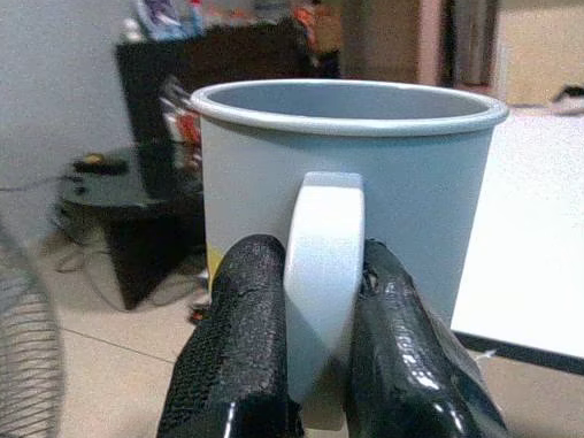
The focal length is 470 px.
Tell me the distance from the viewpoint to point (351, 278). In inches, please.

about 2.9 in

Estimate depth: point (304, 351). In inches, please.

about 2.9 in

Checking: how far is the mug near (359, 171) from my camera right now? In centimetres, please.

about 9.9 cm

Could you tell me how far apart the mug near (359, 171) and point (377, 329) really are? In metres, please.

about 0.043 m

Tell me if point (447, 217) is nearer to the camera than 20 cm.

yes

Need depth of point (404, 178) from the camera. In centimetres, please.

about 10.3 cm

